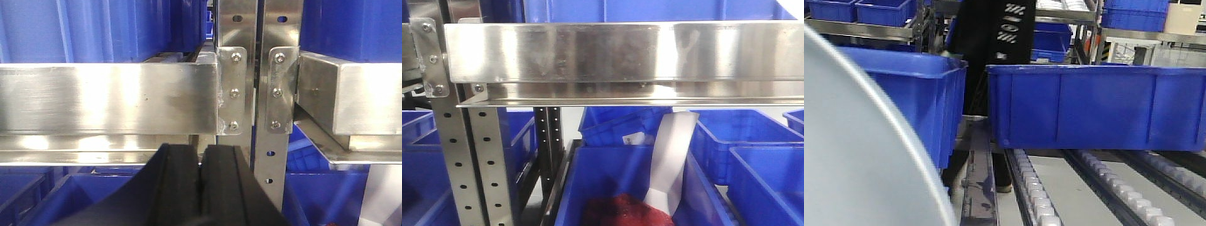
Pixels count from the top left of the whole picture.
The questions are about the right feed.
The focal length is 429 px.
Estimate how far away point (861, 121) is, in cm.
13.8
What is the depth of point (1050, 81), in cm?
89.7
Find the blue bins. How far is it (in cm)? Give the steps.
Position in the image: (1102, 104)
Edges: (1113, 149), (1115, 65)
Size in the image = √((1115 − 1113)² + (149 − 65)²) = 84 px
Physical size ≈ 18.3 cm
Distance = focal length × physical size ÷ size in the image = 429 × 18.3 ÷ 84 = 93.5 cm
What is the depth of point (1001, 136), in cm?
94.0
